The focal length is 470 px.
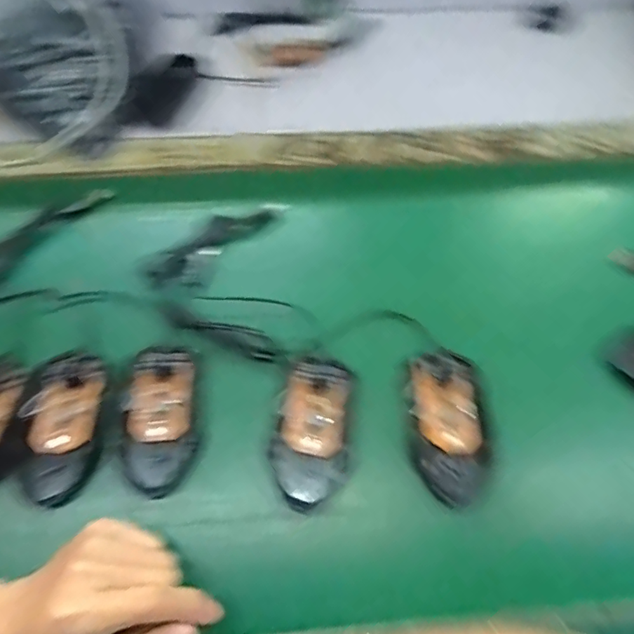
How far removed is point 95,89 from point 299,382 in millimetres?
365

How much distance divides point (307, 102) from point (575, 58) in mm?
379

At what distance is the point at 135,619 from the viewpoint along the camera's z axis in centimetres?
25.5

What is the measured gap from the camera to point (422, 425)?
0.37m

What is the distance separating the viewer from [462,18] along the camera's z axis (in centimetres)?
61.5

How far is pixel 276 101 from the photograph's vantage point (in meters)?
0.59

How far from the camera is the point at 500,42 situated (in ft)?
2.07

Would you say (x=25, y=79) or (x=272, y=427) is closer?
(x=272, y=427)

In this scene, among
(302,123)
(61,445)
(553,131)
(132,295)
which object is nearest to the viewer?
(61,445)

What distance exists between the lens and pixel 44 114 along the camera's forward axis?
47.7cm

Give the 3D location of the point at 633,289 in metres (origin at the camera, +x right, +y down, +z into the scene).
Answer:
(0.335, -0.030, 0.506)

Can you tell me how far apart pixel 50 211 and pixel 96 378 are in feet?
0.61

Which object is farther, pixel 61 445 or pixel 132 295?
pixel 132 295

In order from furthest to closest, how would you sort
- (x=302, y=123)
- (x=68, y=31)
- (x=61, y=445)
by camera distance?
(x=302, y=123) → (x=68, y=31) → (x=61, y=445)

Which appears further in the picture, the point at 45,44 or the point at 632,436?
the point at 632,436

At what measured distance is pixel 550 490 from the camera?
1.746ft

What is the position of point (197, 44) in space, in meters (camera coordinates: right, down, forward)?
(-0.160, -0.365, 0.610)

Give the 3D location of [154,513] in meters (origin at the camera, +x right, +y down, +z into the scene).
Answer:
(-0.118, 0.142, 0.348)

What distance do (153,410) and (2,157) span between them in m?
0.34

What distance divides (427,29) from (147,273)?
0.48 m

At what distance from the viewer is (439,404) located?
37.6 centimetres

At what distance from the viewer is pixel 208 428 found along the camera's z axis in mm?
367

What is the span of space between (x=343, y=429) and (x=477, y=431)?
4.07 inches
